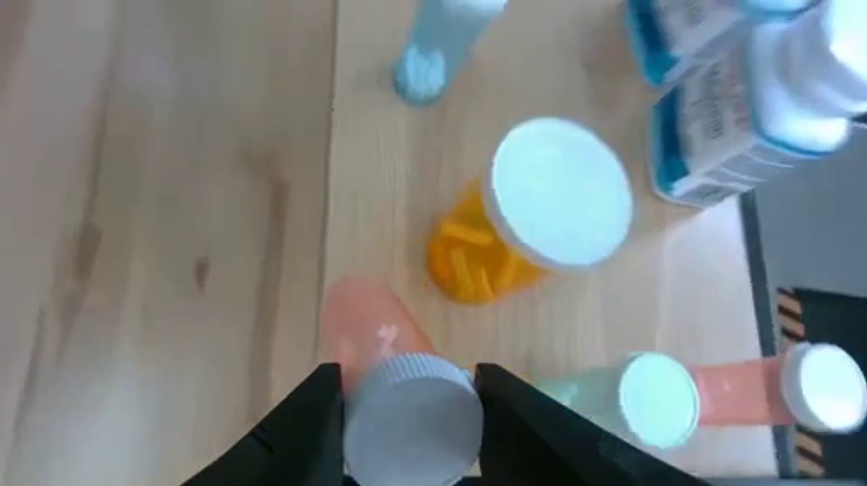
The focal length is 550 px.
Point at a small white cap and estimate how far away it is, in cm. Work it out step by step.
Pixel: (825, 388)
Edge pixels: (824, 345), (824, 431)
Apparent span = 431 - 345 = 86 px
True span ≈ 2.7 cm
Depth = focal length · true span / apparent span = 550 · 2.7 / 86 = 17.3 cm
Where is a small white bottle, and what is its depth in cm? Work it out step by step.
Pixel: (754, 117)
Edge pixels: (748, 35), (806, 159)
Apparent span = √((806 - 748)² + (159 - 35)²) = 137 px
True span ≈ 5.2 cm
Depth = focal length · true span / apparent span = 550 · 5.2 / 137 = 20.9 cm
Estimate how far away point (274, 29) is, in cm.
39.6
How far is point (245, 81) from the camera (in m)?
0.381
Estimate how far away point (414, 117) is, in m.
0.232
